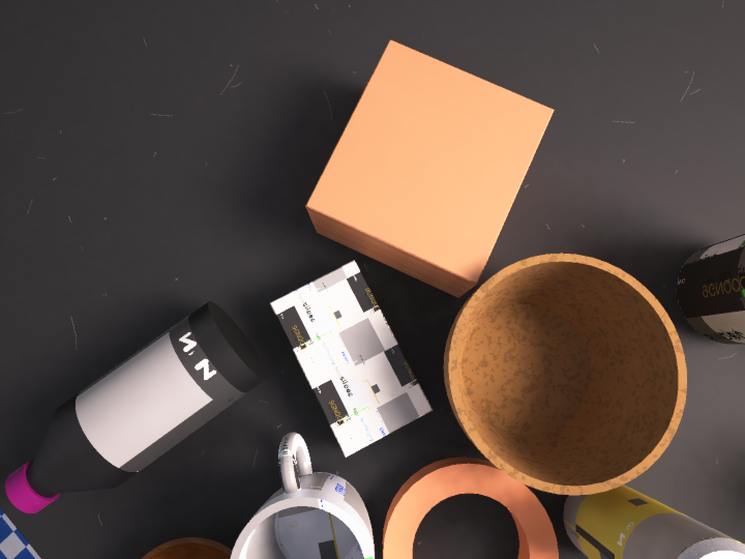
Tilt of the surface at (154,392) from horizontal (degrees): 5
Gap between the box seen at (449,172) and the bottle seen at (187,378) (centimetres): 8.8
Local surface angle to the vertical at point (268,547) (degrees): 6
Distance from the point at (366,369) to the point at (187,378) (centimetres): 11.1
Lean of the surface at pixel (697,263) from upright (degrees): 0
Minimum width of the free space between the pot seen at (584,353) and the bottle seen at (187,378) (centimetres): 11.7
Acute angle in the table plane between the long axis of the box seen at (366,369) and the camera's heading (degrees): 27
